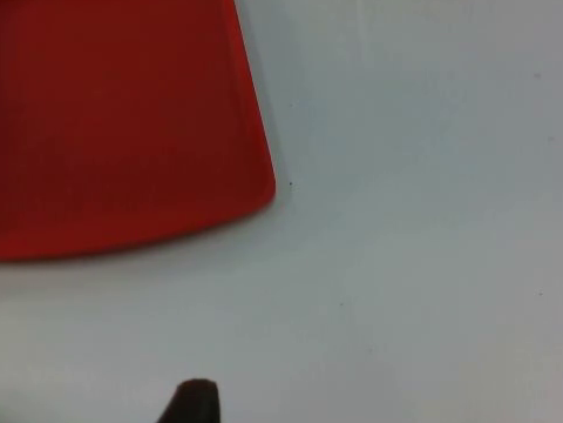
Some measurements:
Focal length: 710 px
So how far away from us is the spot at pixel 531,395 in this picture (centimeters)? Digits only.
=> 41.3
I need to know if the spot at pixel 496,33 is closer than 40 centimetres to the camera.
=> no
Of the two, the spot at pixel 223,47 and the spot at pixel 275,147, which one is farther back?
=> spot at pixel 223,47
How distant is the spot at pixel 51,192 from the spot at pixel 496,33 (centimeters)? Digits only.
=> 39.9
